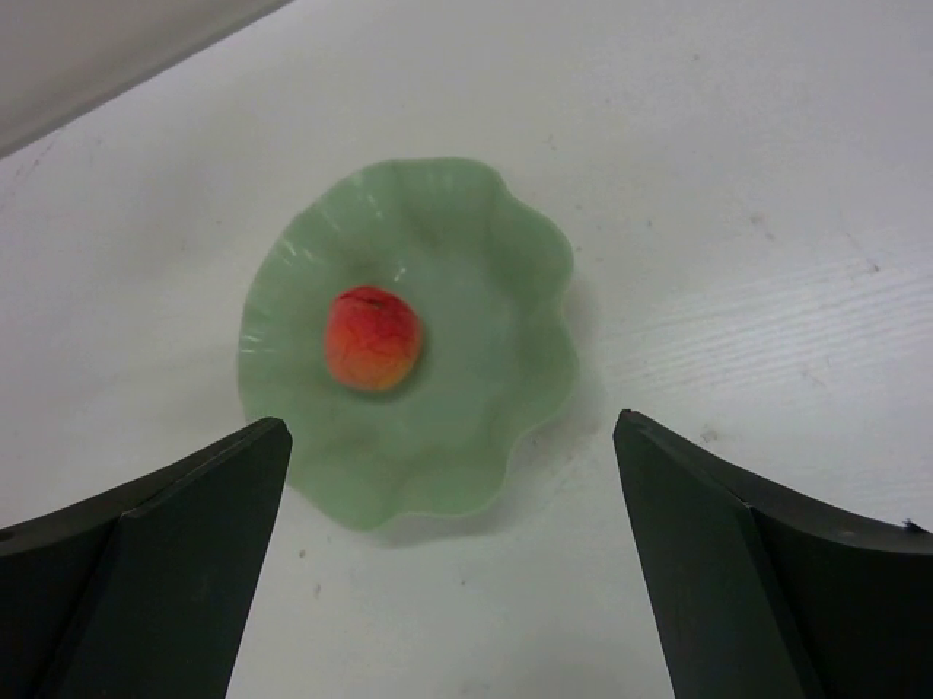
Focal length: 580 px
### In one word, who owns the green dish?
Unknown

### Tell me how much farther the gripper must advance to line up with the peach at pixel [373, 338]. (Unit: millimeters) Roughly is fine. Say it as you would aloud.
one hundred fifty-two millimetres

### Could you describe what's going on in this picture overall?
A pale green dish with a wavy rim sits on a scuffed white surface, holding a single round red-orange fruit that looks like a peach. Two dark gripper fingers reach in from the lower left and lower right corners.

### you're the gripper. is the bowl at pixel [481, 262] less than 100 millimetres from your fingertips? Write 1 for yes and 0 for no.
0

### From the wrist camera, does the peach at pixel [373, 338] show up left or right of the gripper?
left

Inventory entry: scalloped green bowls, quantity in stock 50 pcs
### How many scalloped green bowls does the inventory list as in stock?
50 pcs

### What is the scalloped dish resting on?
It is resting on a white, slightly marked surface.

